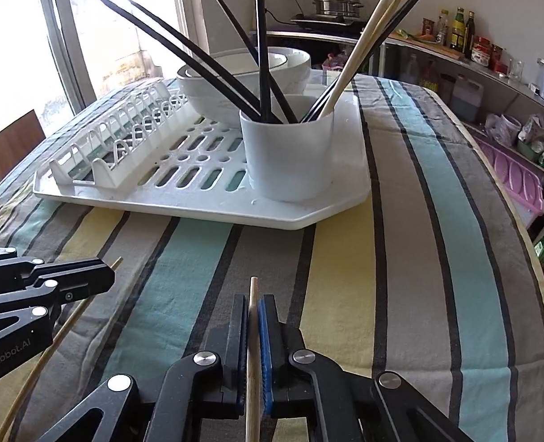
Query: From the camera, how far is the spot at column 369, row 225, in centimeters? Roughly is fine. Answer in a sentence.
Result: The estimated depth of the spot at column 369, row 225 from the camera is 20cm.
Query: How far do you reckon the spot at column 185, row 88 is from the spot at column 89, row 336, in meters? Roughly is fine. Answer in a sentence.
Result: Measured in 3D, the distance from the spot at column 185, row 88 to the spot at column 89, row 336 is 0.25m.
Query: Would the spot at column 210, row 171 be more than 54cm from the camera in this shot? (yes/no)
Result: No
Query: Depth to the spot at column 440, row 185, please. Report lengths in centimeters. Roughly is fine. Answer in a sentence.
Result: In this image, the depth of the spot at column 440, row 185 is roughly 23cm.
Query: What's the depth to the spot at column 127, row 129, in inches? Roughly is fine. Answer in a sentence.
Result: From the viewpoint of this photo, the spot at column 127, row 129 is 13in away.
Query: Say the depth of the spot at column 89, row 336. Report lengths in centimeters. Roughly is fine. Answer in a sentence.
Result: Seen from the camera, the spot at column 89, row 336 lies at a depth of 14cm.
